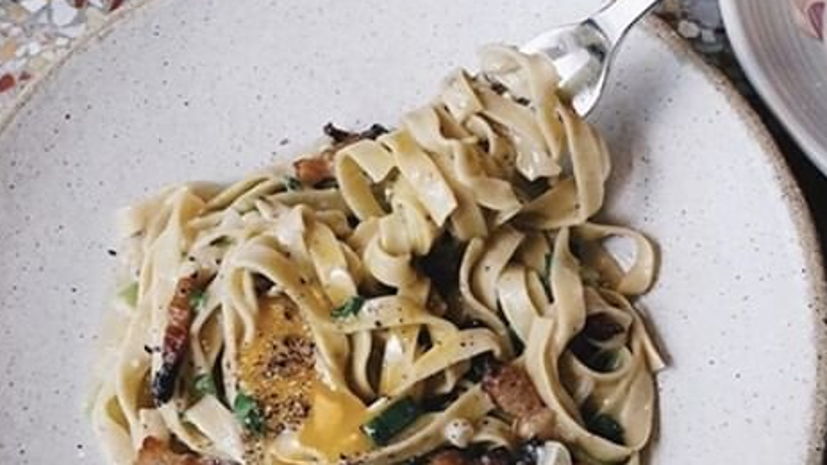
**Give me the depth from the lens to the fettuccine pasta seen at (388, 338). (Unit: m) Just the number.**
0.681

